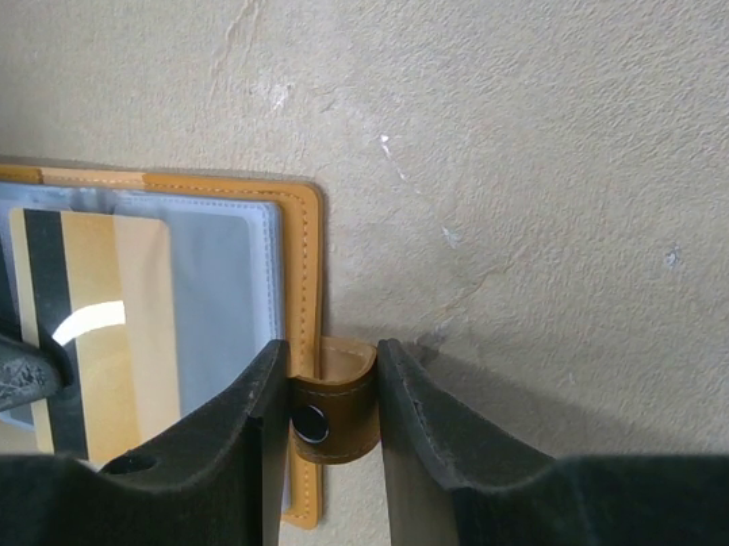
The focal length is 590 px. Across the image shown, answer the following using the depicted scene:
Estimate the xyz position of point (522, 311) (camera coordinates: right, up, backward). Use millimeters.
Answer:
(36, -9, -136)

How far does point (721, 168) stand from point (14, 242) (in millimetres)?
197

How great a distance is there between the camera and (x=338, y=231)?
0.15 meters

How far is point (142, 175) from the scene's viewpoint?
0.565 ft

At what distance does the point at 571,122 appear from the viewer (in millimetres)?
123

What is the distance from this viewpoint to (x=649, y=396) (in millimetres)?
129

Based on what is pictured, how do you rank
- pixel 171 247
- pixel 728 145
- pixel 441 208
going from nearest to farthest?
pixel 728 145, pixel 441 208, pixel 171 247

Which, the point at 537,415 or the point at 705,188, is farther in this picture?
the point at 537,415

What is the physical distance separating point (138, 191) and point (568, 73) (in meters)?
0.12

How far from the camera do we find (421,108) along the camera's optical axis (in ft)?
0.44

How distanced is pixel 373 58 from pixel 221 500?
4.23 inches

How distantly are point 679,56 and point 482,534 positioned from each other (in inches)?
4.03

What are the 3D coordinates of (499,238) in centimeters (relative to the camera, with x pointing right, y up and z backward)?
(3.0, 0.8, -13.4)

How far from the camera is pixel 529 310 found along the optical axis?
135mm

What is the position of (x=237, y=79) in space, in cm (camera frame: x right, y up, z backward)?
(-3.3, 5.0, -15.3)

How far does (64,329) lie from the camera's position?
0.615ft

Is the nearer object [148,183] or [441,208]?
[441,208]

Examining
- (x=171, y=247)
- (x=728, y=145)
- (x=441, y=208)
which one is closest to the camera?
(x=728, y=145)

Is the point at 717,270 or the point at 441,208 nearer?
the point at 717,270

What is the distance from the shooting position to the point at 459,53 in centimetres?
12.9

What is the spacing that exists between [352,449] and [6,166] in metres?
0.15

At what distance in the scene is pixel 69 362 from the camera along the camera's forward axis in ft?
0.62

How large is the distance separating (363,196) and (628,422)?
8.0 cm
